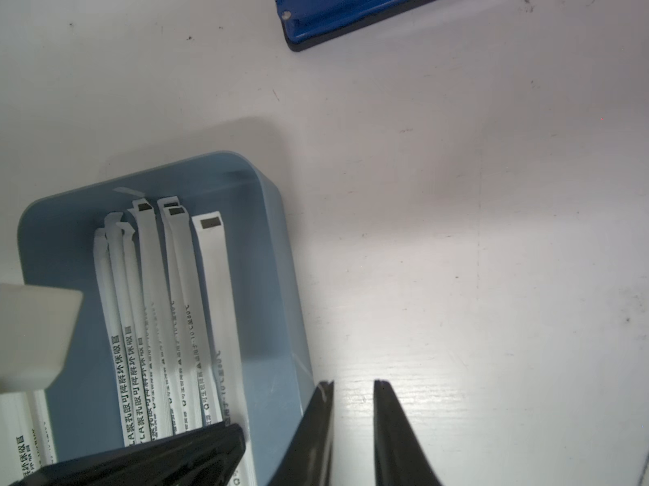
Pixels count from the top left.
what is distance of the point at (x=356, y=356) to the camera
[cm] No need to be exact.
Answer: 19 centimeters.
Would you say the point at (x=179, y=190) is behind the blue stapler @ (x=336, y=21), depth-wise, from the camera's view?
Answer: Yes.
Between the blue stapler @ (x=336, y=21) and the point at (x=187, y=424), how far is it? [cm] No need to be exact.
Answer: 29 centimeters.
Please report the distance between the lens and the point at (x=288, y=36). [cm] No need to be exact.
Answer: 18 centimeters.
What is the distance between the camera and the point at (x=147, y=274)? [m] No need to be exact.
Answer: 0.22 meters.
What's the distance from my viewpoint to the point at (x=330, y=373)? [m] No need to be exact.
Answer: 0.19 meters.
